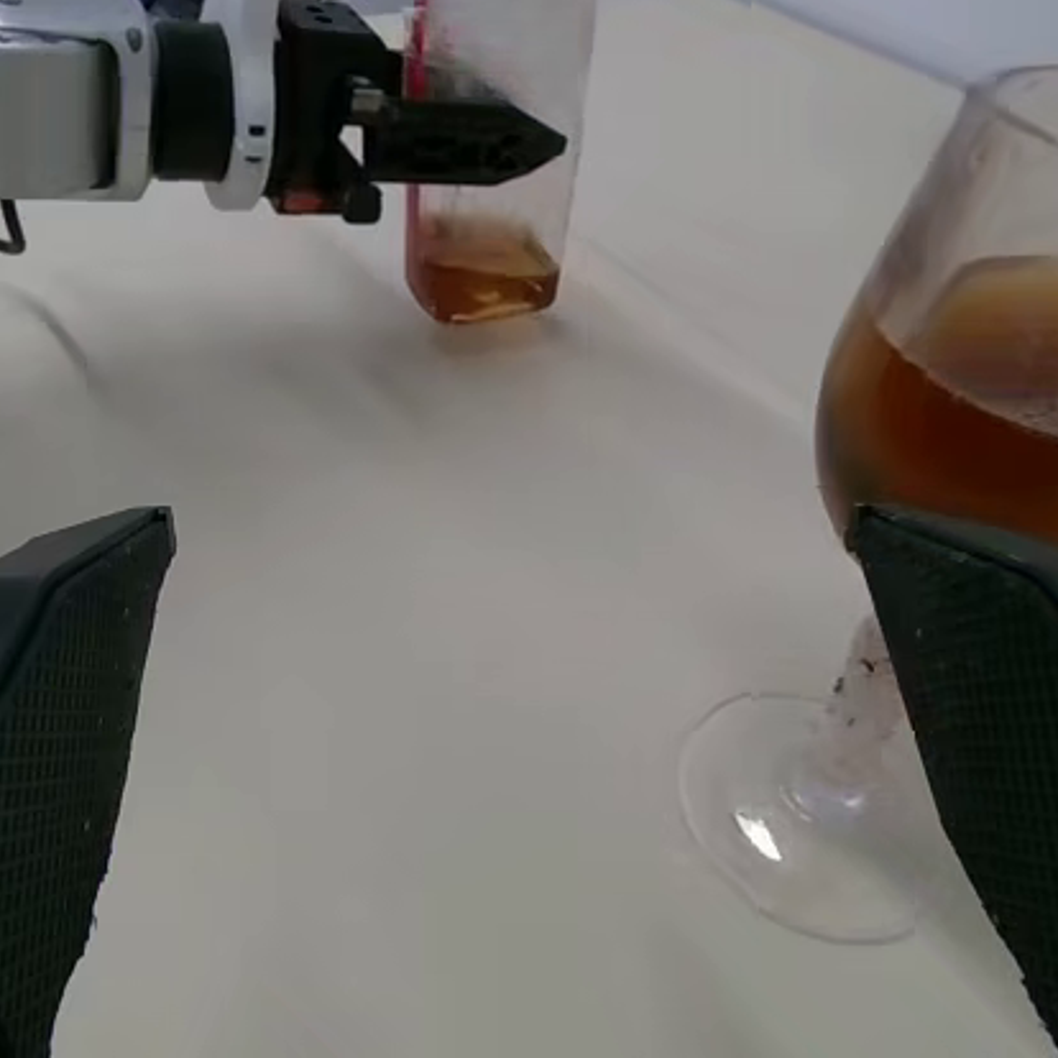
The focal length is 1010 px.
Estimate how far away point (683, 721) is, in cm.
26.4
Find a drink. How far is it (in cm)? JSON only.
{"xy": [479, 267], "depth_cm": 39.4}
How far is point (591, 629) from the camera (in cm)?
28.6
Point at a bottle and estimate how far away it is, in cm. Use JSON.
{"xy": [502, 29], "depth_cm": 32.9}
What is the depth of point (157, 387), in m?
0.365
